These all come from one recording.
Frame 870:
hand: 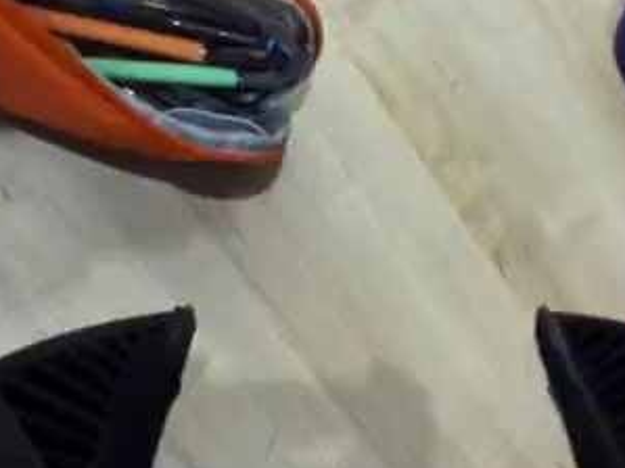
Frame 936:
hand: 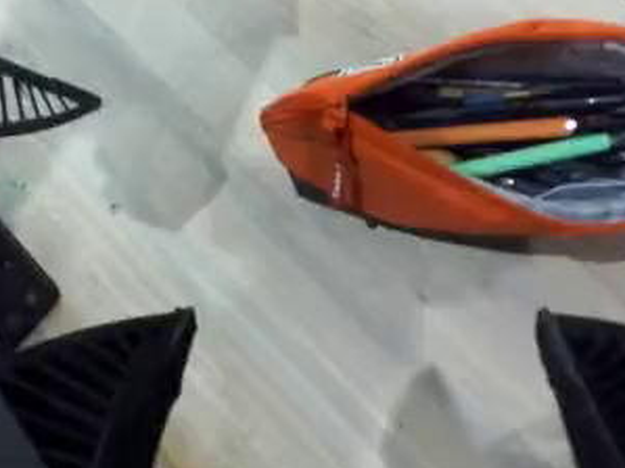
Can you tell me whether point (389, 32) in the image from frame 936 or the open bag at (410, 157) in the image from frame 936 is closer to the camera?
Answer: open bag at (410, 157) in the image from frame 936
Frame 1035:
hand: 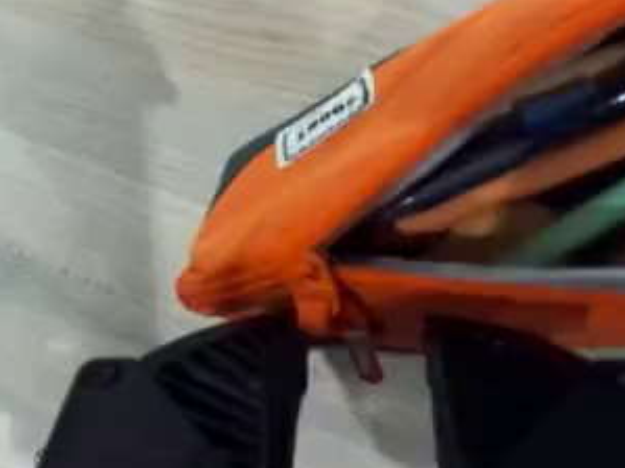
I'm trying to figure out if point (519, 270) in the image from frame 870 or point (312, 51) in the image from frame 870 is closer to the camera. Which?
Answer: point (312, 51) in the image from frame 870
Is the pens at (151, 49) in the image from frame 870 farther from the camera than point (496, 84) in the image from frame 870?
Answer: Nope
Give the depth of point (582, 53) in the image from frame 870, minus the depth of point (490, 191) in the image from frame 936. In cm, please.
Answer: 15.9
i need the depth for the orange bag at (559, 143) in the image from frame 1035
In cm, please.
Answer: 21.0
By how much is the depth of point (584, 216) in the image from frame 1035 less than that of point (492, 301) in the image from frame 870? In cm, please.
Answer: 27.1
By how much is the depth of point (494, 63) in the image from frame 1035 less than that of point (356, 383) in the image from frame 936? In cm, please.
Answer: 29.3
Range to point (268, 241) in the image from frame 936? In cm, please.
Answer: 49.0
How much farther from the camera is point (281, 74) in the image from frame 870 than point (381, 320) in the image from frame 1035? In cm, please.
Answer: 22.4
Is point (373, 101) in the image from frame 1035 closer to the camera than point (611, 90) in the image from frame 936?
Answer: Yep
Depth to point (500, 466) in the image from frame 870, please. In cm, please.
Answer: 48.0
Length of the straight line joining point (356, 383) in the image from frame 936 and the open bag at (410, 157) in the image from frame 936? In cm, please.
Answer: 15.5
